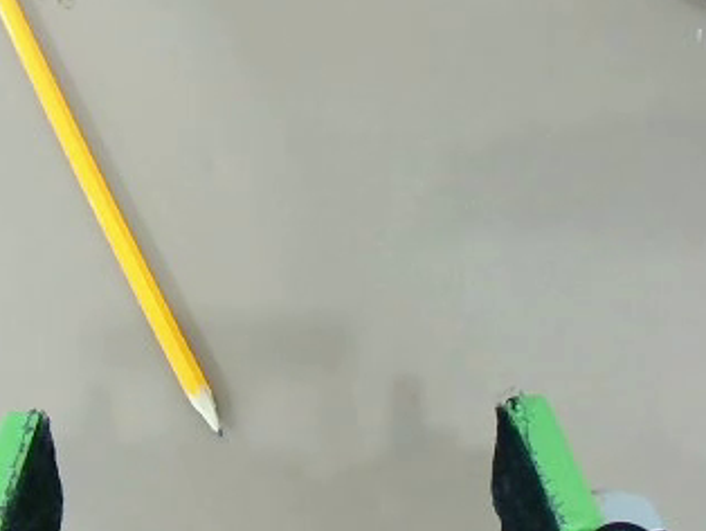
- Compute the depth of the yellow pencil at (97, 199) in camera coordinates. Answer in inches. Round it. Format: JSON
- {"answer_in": 10}
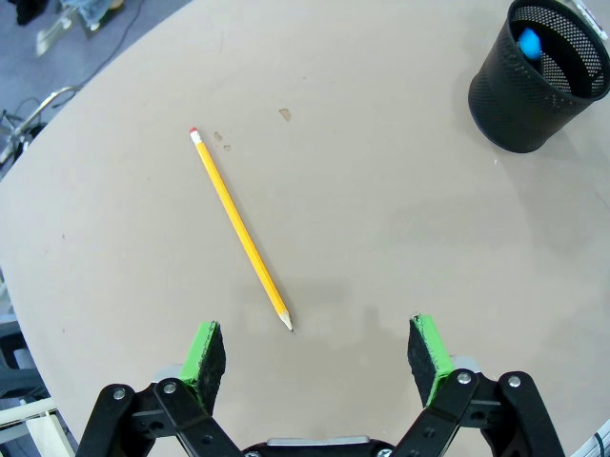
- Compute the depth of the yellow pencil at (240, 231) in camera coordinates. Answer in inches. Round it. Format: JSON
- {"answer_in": 10}
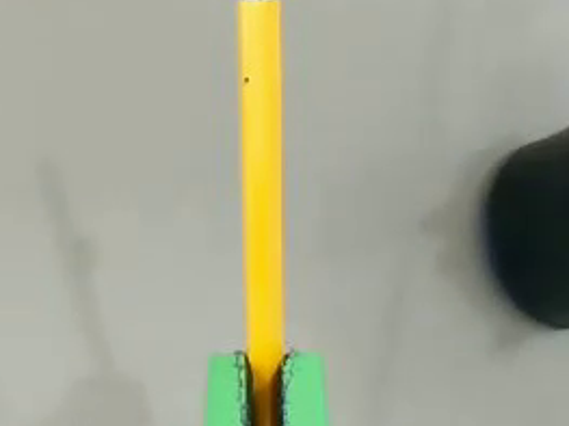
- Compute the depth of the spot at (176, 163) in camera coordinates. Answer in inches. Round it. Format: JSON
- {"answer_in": 11}
